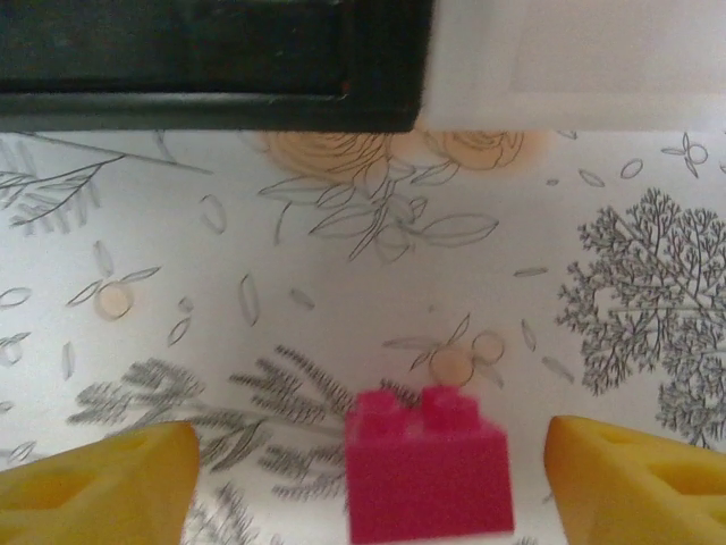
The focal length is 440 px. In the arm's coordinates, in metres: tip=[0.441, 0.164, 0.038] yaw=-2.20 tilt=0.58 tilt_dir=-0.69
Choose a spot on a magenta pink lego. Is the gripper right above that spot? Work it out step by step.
Magenta pink lego: at (427, 466)
Going straight down, the gripper lands at: (371, 441)
Offset right in the image ≈ 0.010 m
Offset up in the image ≈ -0.003 m
Image right, in the arm's axes = (cos(yaw), sin(yaw)) = (cos(-2.20), sin(-2.20)) = (-0.589, -0.808)
Image up, in the arm's axes = (-sin(yaw), cos(yaw)) = (0.808, -0.589)
Move = offset right · image right + offset up · image up = 0.010 · (-0.589, -0.808) + (-0.003) · (0.808, -0.589) = (-0.008, -0.006) m
Goal = tip + move = (0.441, 0.164) + (-0.008, -0.006) = (0.433, 0.158) m
Distance to move = √((-0.008)² + (-0.006)²) = 0.010 m
Lined up (within 0.02 m)? 0.010 < 0.02, so yes
